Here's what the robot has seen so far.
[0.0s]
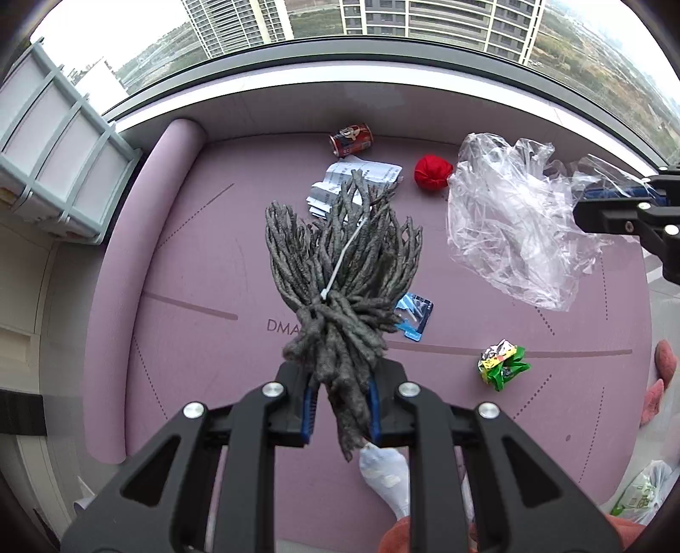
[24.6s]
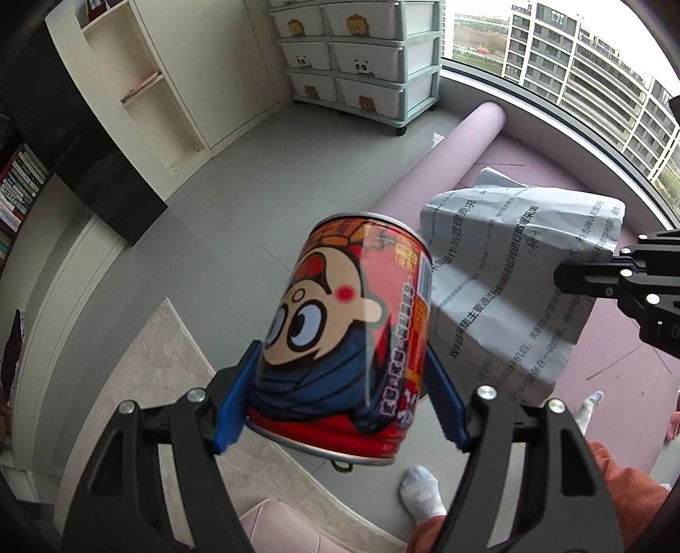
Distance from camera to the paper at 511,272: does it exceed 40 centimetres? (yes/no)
No.
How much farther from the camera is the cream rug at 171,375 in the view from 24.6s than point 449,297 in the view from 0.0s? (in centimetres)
15.6
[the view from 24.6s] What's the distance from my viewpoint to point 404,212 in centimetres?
61.2
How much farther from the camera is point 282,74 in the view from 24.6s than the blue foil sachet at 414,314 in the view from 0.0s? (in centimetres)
54.7
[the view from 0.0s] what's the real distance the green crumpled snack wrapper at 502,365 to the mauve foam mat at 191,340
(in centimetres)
62.3
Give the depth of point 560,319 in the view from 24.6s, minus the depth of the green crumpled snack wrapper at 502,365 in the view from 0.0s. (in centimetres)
-25.7
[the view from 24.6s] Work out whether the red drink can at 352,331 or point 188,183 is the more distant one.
point 188,183
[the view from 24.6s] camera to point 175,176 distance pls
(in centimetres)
96.0
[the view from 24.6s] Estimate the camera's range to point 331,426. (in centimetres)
6.5
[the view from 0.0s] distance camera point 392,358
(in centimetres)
44.5
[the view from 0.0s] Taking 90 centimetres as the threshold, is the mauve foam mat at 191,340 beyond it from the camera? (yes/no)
No.
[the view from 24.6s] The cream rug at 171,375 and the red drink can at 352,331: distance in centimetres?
80.2
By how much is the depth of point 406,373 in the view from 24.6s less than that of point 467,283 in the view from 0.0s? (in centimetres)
38.7
